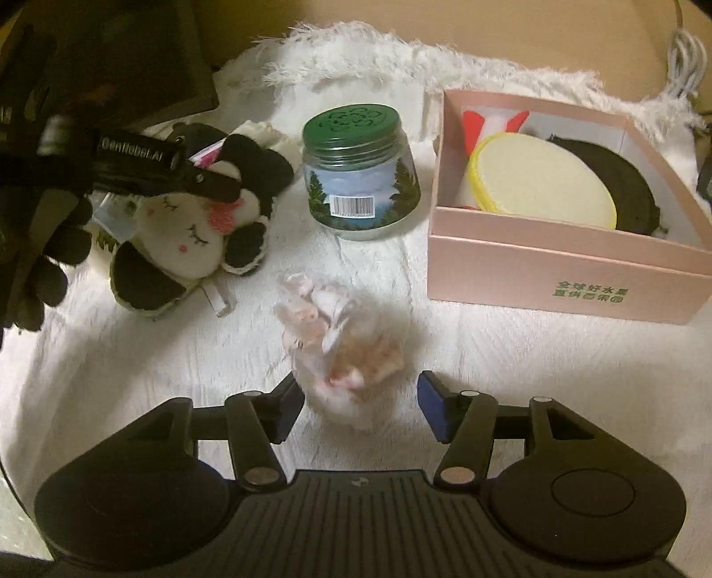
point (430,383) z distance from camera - 11.9 centimeters
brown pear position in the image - not in view
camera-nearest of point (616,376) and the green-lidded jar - point (616,376)
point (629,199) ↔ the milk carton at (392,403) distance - not found
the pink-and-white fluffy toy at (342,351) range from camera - 12.3 centimeters
